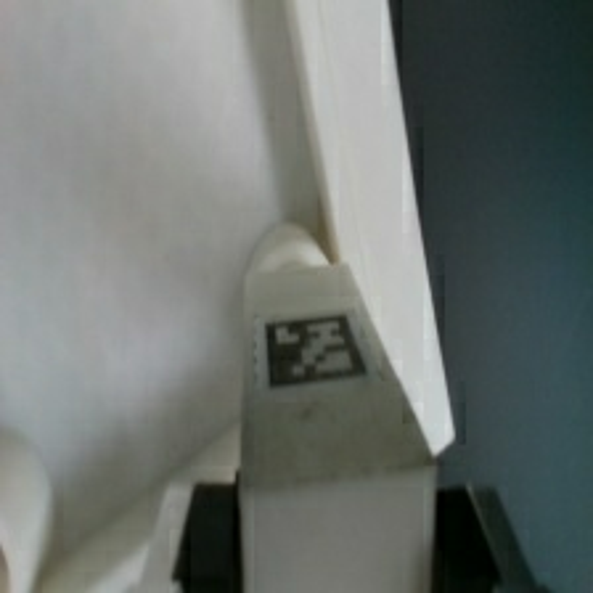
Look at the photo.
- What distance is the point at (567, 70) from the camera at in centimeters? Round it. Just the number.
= 17
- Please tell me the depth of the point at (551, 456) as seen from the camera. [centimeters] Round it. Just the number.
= 19
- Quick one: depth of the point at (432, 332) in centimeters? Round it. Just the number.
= 14
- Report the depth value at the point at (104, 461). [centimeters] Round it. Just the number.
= 16
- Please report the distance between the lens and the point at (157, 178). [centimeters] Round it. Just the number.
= 15
